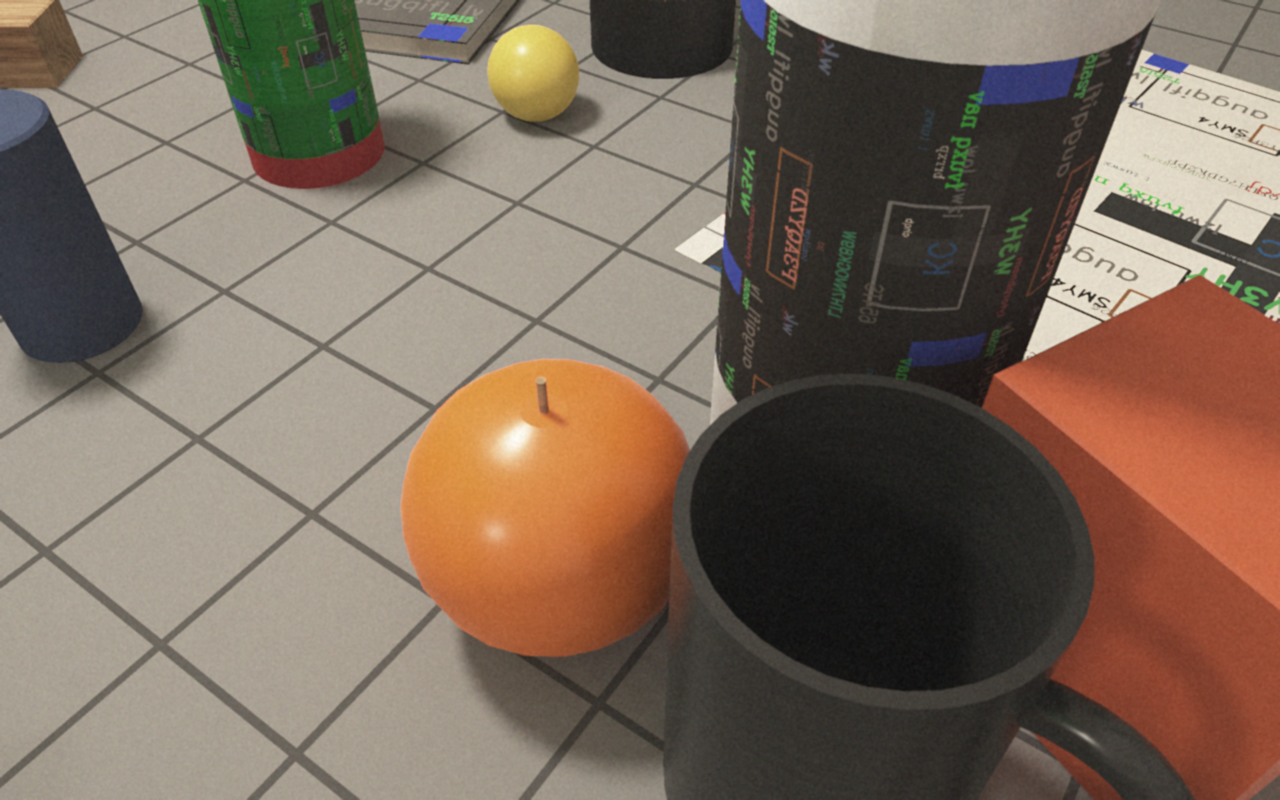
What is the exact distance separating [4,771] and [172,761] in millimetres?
42

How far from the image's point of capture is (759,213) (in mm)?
234

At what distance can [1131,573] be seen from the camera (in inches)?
7.96

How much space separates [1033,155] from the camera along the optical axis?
0.656 feet

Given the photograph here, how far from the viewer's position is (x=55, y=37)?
0.490 m

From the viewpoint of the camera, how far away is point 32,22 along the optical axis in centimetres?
47.2

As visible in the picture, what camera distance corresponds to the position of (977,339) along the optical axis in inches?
9.32

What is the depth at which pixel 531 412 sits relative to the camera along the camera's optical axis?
0.769ft

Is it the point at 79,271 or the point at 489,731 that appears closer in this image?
the point at 489,731

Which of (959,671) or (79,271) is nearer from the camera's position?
(959,671)

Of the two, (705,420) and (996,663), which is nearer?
(996,663)

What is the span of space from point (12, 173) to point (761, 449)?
0.253m

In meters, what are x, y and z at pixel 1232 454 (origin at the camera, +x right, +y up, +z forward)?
(0.120, -0.011, 0.199)

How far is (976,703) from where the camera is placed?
148 mm

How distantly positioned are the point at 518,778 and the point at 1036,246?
0.587ft

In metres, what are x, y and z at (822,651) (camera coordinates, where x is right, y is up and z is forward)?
(0.050, -0.069, 0.266)

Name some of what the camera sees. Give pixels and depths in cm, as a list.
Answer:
- ball [533, 73]: 43.8 cm
